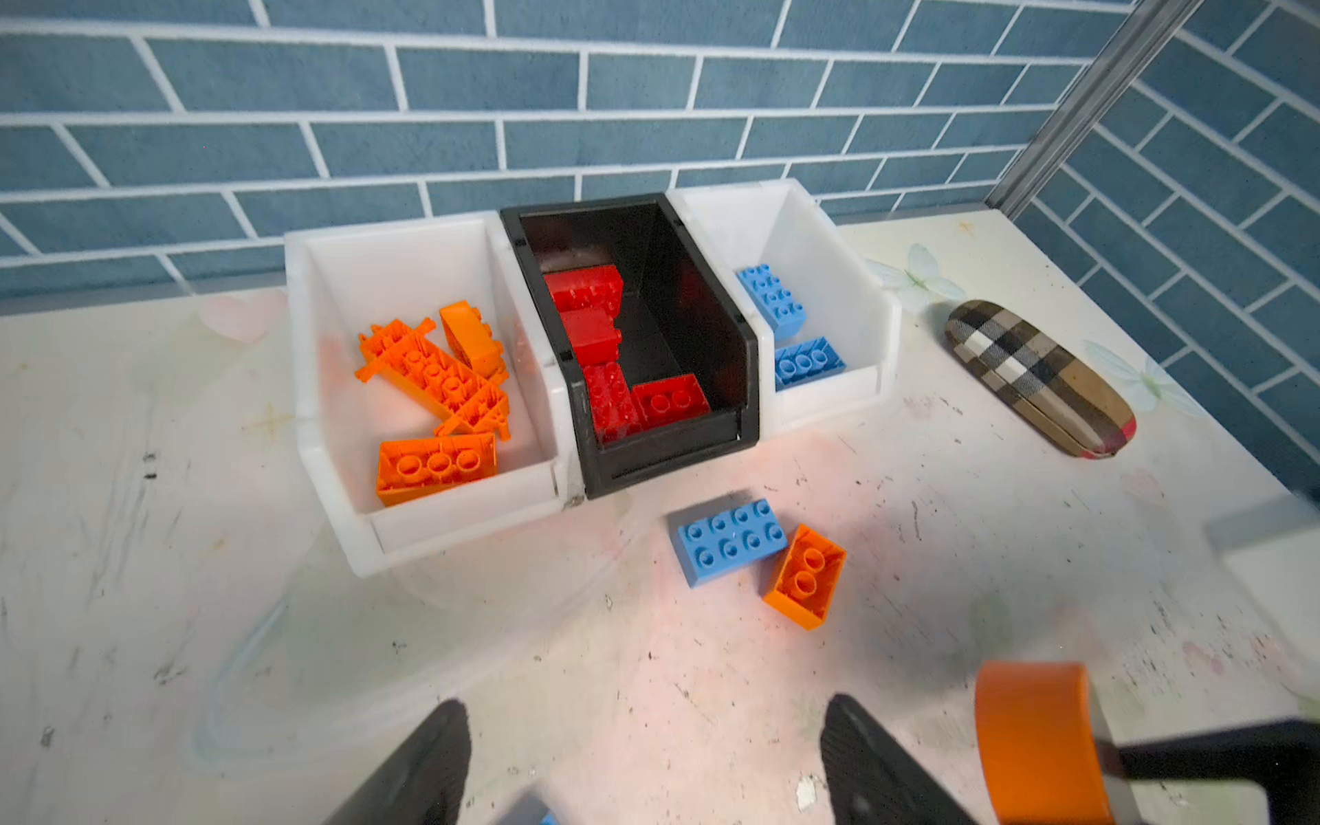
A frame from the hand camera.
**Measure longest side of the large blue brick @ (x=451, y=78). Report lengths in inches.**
4.6 inches

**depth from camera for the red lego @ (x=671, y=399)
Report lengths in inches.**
12.5 inches

